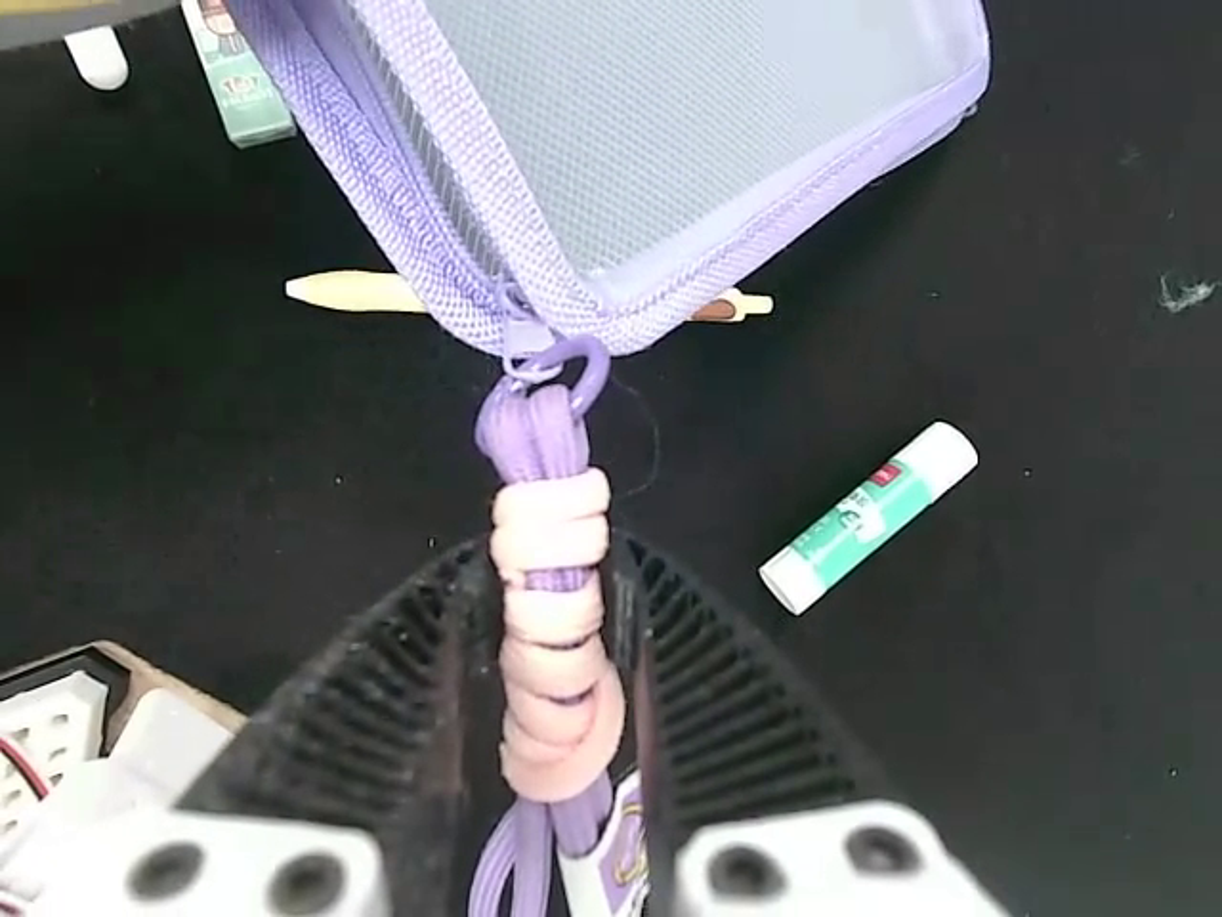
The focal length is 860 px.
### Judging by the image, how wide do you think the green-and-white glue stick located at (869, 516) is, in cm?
2.1 cm

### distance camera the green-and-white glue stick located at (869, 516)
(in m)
0.299 m

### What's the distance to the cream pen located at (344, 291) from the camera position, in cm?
24.7 cm

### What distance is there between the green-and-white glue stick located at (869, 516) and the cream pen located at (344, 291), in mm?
187 mm

